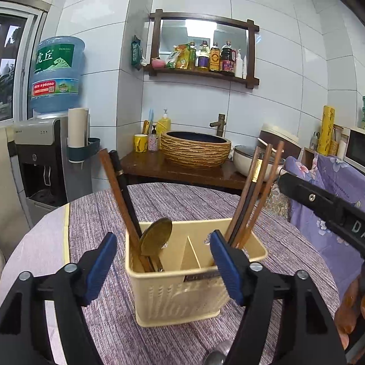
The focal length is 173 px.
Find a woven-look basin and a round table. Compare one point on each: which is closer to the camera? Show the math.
Woven-look basin: at (196, 150), depth ≈ 74.5 cm
Round table: at (95, 224), depth ≈ 39.2 cm
Comparison: 39.2 < 74.5
Closer: round table
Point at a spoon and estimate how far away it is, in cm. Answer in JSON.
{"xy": [156, 237], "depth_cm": 16.6}
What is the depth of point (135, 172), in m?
0.806
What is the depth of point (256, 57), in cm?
79.7
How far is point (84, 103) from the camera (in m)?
0.758
